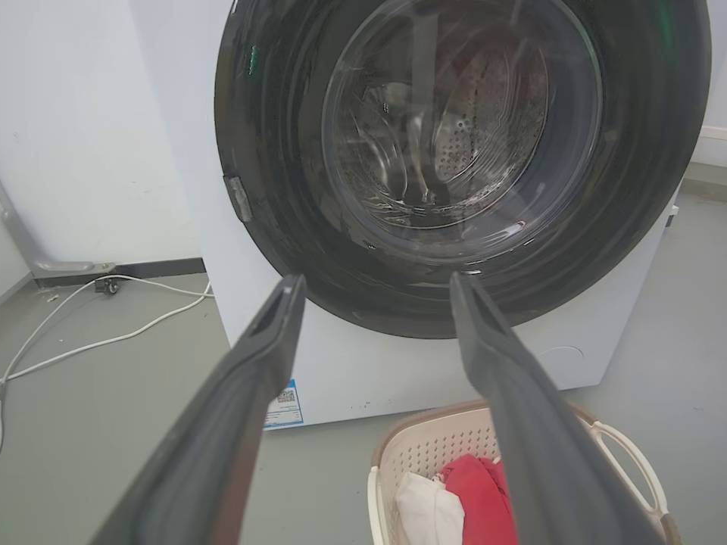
Tell me which of the basket near <435, 446> and pixel <176, 234> sits nearer to the lens. Answer "null" if you can't see it. The basket near <435, 446>.
how far away is pixel <677, 496> from the camera in this shot Roughly 51.9 centimeters.
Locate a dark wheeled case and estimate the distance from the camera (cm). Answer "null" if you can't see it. null
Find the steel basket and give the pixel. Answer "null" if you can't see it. null
What distance separates pixel <163, 187> from the camera? Roughly 105.4 centimeters.
